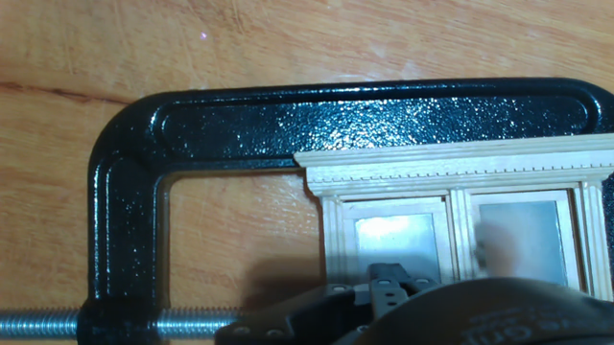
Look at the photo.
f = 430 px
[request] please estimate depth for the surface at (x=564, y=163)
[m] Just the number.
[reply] 0.211
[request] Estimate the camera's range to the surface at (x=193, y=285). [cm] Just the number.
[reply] 23.8
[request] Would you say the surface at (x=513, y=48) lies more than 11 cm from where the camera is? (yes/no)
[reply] Yes
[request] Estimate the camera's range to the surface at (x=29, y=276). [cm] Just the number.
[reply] 23.8
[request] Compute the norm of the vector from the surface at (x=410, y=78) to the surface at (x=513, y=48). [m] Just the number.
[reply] 0.061
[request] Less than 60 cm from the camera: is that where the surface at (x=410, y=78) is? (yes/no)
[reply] Yes
